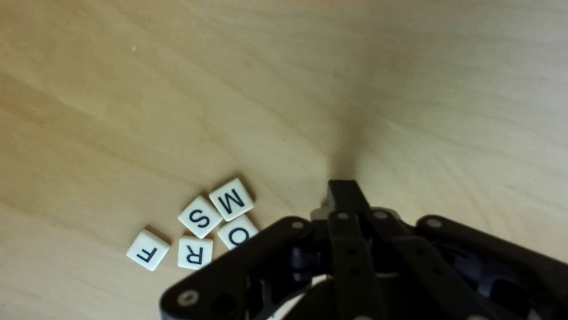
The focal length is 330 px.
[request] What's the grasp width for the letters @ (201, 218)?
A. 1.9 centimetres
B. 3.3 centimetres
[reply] A.
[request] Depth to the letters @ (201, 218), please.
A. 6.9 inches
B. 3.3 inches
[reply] A.
